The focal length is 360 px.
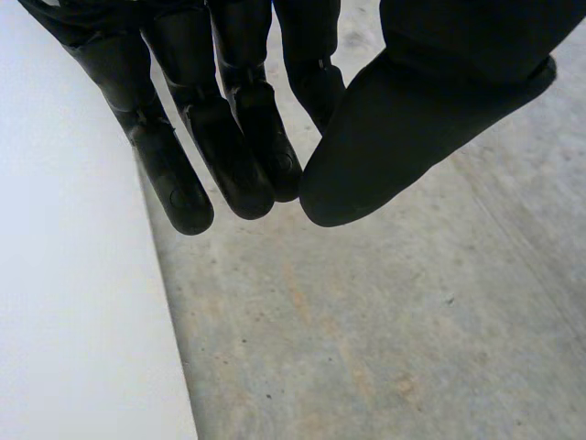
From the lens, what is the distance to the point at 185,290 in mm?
642

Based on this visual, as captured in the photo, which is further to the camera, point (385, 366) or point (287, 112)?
point (287, 112)

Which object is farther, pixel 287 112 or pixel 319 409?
pixel 287 112

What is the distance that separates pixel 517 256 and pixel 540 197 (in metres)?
0.106

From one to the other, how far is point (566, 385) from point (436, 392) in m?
0.164

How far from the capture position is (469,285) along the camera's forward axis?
0.540 meters

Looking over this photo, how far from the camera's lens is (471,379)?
0.496 m

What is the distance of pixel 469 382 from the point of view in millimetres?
495

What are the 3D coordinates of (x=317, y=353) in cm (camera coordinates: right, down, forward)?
(3.6, 20.1, 55.4)

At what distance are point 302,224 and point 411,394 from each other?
0.314m

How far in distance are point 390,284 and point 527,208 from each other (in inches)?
9.68

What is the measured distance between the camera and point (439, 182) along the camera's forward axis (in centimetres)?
60.9

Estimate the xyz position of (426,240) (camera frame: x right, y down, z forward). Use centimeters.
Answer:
(21.3, 2.8, 57.9)

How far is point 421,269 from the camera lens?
1.852ft

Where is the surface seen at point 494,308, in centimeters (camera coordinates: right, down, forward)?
(29.3, 12.5, 52.1)

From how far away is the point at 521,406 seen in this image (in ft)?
1.547

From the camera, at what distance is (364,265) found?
0.587 metres

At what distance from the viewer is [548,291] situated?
51.2 cm

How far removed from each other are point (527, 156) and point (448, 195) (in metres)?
0.145

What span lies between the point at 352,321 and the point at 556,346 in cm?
27.7
